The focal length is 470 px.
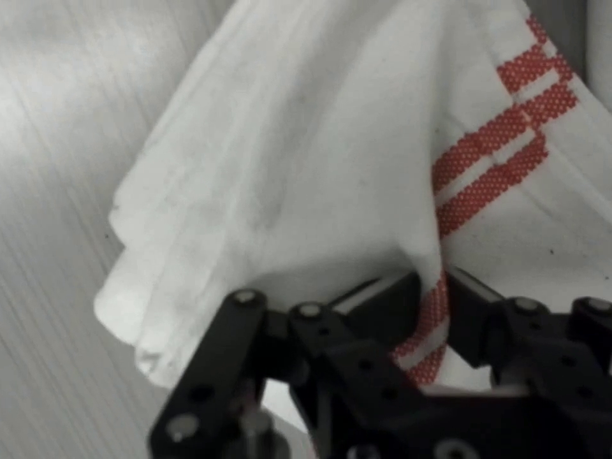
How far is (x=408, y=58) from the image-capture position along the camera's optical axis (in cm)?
14.3

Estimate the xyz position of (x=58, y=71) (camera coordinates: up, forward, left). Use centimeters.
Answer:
(4.8, 14.6, 7.5)

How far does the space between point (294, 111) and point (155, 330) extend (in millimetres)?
87

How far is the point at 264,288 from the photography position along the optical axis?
6.16 inches

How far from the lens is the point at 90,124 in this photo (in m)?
0.152

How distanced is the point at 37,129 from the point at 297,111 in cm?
8.2

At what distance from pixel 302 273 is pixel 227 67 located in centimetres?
6.9

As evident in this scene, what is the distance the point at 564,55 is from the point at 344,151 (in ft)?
0.260

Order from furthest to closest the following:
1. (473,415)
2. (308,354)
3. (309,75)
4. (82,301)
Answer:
(82,301) > (309,75) > (308,354) > (473,415)

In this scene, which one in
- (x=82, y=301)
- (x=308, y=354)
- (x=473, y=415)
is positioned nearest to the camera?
(x=473, y=415)

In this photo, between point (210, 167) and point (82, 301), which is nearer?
point (210, 167)

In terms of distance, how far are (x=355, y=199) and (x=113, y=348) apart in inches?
4.25

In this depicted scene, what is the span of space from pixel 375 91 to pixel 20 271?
136 millimetres

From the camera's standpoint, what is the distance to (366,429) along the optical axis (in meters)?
0.081

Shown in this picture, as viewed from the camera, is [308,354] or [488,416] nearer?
[488,416]

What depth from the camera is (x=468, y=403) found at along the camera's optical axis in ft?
0.278

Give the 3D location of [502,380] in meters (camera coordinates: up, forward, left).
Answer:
(-0.034, 0.102, -0.044)

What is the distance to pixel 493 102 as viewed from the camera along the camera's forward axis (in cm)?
14.9

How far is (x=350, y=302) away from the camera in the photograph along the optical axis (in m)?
0.126

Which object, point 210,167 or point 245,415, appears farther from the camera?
point 210,167

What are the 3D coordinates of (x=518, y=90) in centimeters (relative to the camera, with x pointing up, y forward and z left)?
(4.5, 14.8, -6.9)

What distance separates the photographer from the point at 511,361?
0.313ft

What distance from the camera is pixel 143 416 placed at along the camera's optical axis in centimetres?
19.3
